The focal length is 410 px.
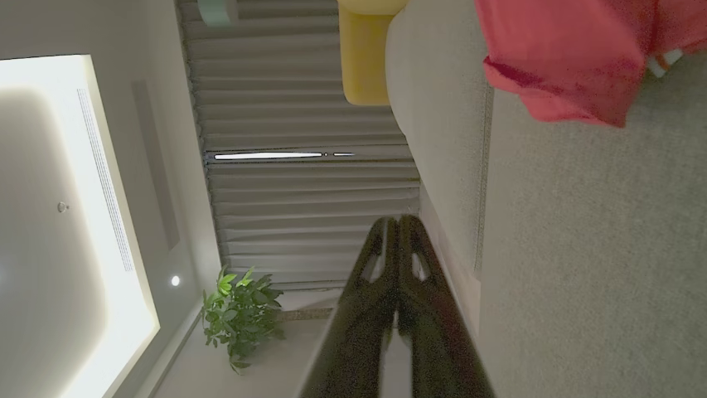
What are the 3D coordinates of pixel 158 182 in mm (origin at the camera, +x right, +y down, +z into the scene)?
(-1677, -148, 3704)

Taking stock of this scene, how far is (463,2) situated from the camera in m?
0.56

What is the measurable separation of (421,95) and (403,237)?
81.9 centimetres

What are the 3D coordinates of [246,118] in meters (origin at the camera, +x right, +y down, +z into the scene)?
(-0.944, -0.722, 3.742)

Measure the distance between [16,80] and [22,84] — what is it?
1.62 inches

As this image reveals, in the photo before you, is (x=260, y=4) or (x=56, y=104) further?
(x=260, y=4)

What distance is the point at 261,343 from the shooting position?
3.65 m

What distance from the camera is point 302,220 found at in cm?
410.2

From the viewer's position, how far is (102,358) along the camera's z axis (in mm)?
2925

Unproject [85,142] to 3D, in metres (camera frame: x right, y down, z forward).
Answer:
(-1.747, -0.373, 2.819)

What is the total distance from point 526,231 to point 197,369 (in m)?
3.69

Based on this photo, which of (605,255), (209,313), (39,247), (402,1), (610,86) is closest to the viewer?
(610,86)

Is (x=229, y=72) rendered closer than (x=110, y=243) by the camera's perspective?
No

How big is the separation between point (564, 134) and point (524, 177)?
0.203 ft

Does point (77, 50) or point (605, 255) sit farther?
point (77, 50)

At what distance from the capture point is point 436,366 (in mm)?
64

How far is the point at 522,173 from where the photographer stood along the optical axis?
27.8 centimetres

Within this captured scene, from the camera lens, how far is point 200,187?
3.95 meters

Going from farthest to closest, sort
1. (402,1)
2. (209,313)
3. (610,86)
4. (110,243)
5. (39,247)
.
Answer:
(209,313)
(110,243)
(39,247)
(402,1)
(610,86)

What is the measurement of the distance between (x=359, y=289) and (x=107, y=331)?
138.00 inches

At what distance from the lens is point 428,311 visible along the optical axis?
73 millimetres

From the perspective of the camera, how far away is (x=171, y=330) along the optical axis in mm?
3861
